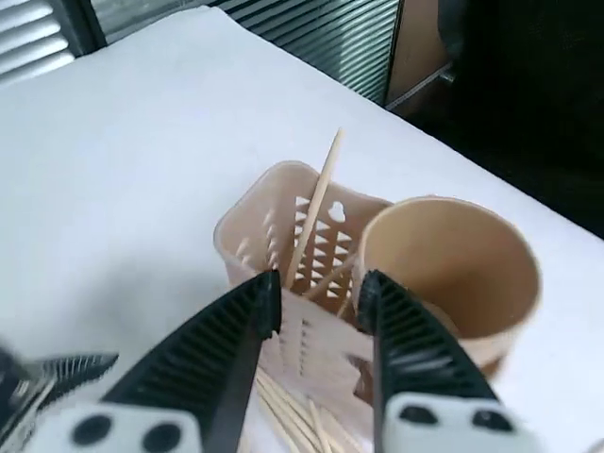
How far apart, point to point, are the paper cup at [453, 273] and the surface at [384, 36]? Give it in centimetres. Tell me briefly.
~90.4 centimeters
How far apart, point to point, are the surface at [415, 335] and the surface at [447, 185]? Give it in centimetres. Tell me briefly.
~37.5 centimeters
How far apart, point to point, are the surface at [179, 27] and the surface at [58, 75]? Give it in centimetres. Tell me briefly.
~17.6 centimeters
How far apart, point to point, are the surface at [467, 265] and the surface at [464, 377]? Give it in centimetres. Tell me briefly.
~13.6 centimeters
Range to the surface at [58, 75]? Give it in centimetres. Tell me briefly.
Around 53.3 centimeters.
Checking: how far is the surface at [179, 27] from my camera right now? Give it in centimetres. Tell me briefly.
Roughly 60.7 centimeters.
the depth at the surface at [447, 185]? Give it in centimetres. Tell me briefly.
44.9 centimeters or so.
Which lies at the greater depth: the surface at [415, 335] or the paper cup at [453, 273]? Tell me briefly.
the paper cup at [453, 273]
